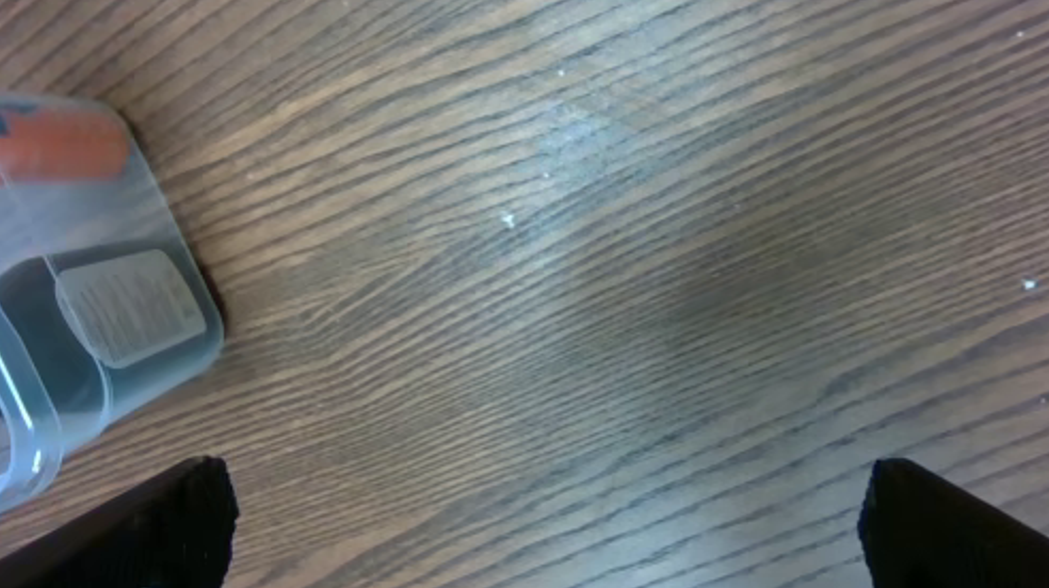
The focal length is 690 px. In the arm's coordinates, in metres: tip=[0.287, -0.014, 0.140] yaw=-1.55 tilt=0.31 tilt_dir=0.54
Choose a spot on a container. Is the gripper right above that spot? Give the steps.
Container: pixel (20, 226)
Spot straight below the gripper: (607, 278)
Offset right in the picture ≈ -0.165 m
Offset up in the picture ≈ 0.022 m
Picture right, in the arm's axes = (cos(yaw), sin(yaw)) = (cos(-1.55), sin(-1.55)) = (0.021, -1.000)
Picture up, in the arm's axes = (-sin(yaw), cos(yaw)) = (1.000, 0.021)
Move = offset right × picture right + offset up × picture up = -0.165 × (0.021, -1.000) + 0.022 × (1.000, 0.021) = (0.019, 0.165) m
New position = tip + move = (0.287, -0.014) + (0.019, 0.165) = (0.306, 0.151) m
Distance to move = √(0.019² + 0.165²) = 0.166 m
Lined up (within 0.02 m)? 0.166 ≥ 0.02, so no
